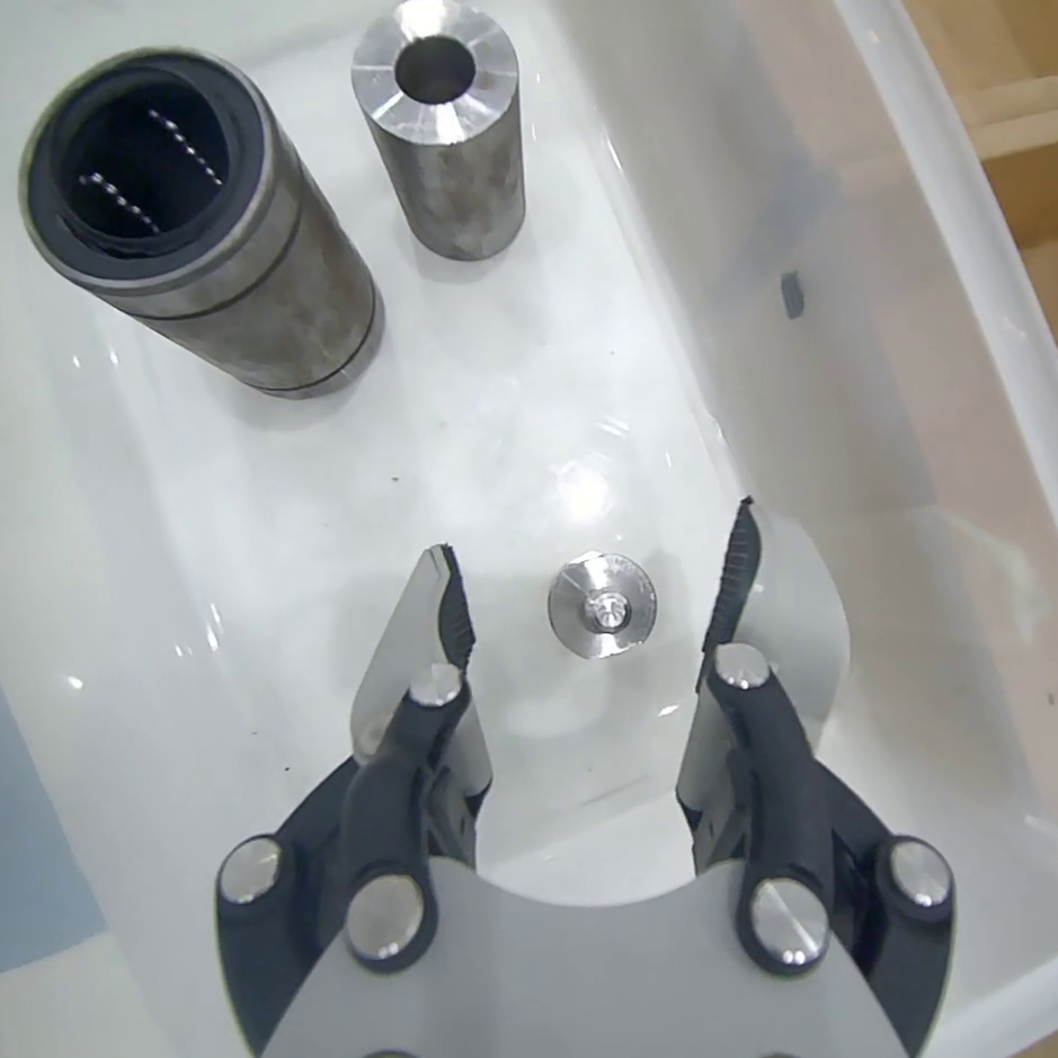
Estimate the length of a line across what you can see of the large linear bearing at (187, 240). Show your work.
Actual span ≈ 4.7 cm
Endpoints: (97, 296), (304, 169)
Apparent span = √((304 - 97)² + (296 - 169)²) = 243 px
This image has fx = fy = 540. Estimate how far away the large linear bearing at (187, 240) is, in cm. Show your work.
Distance from the camera = focal length · actual span / apparent span = 540 · 4.7 / 243 = 10.4 cm
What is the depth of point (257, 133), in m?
0.10
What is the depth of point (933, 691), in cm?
12.5
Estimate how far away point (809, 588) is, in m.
0.10
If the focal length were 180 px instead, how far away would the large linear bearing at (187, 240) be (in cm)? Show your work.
Distance from the camera = focal length · actual span / apparent span = 180 · 4.7 / 243 = 3.5 cm
